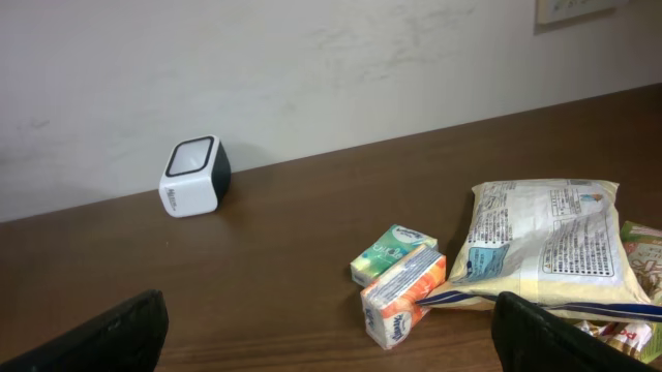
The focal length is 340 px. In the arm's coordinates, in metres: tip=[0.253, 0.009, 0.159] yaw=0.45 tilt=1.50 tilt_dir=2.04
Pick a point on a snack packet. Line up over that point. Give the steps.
Snack packet: at (543, 252)
Spot straight below the gripper: below the picture
Gap right in the picture ≈ 0.125 m
Gap up in the picture ≈ 0.111 m
Picture right, in the arm's axes = (cos(yaw), sin(yaw)) = (cos(0.45), sin(0.45)) = (0.900, 0.435)
Picture up, in the arm's axes = (-sin(yaw), cos(yaw)) = (-0.435, 0.900)
Move = gap right × picture right + gap up × picture up = 0.125 × (0.900, 0.435) + 0.111 × (-0.435, 0.900) = (0.064, 0.154) m
New position = tip + move = (0.253, 0.009) + (0.064, 0.154) = (0.317, 0.163) m
Length of the move = √(0.064² + 0.154²) = 0.167 m
Lined up before moving (within 0.02 m)? 0.167 ≥ 0.02, so no
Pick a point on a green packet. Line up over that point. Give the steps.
Green packet: at (400, 239)
Spot straight below the gripper: below the picture
Gap right in the picture ≈ 0.039 m
Gap up in the picture ≈ 0.200 m
Picture right, in the arm's axes = (cos(yaw), sin(yaw)) = (cos(0.45), sin(0.45)) = (0.900, 0.435)
Picture up, in the arm's axes = (-sin(yaw), cos(yaw)) = (-0.435, 0.900)
Move = gap right × picture right + gap up × picture up = 0.039 × (0.900, 0.435) + 0.200 × (-0.435, 0.900) = (-0.052, 0.197) m
New position = tip + move = (0.253, 0.009) + (-0.052, 0.197) = (0.201, 0.206) m
Length of the move = √((-0.052)² + 0.197²) = 0.204 m
Lined up before moving (within 0.02 m)? 0.204 ≥ 0.02, so no
